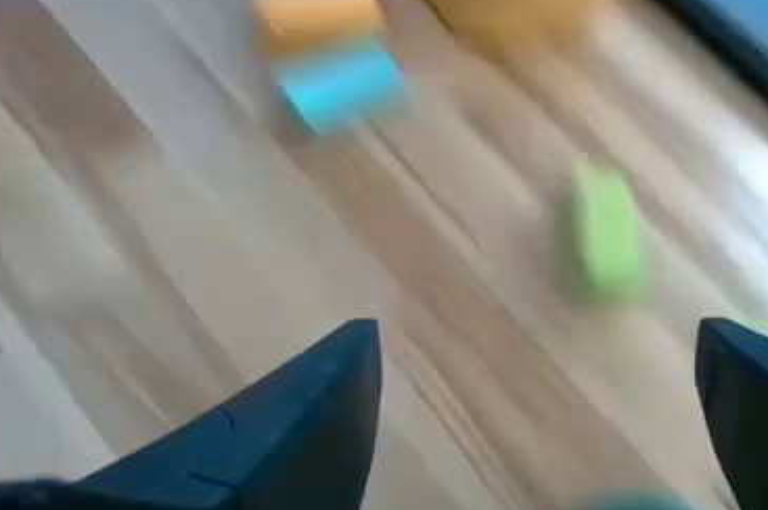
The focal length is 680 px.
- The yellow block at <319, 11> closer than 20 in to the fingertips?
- Yes.
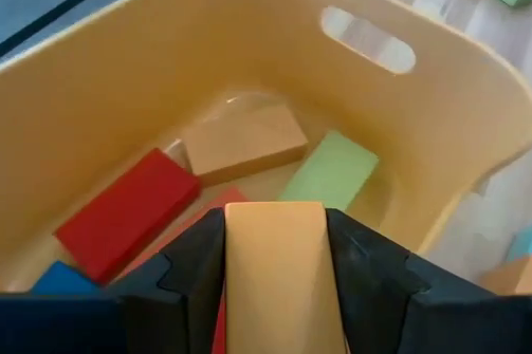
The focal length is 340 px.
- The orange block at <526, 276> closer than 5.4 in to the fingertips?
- Yes.
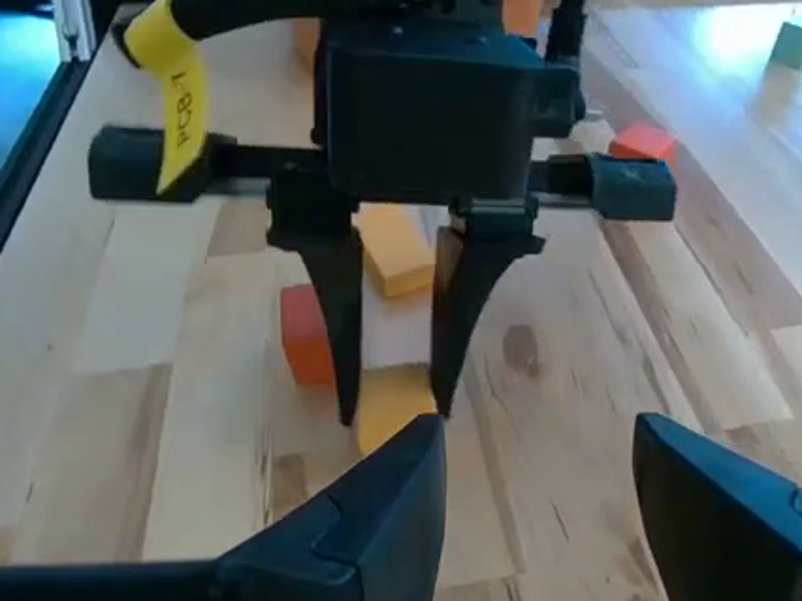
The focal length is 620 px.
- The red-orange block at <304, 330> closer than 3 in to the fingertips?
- No.
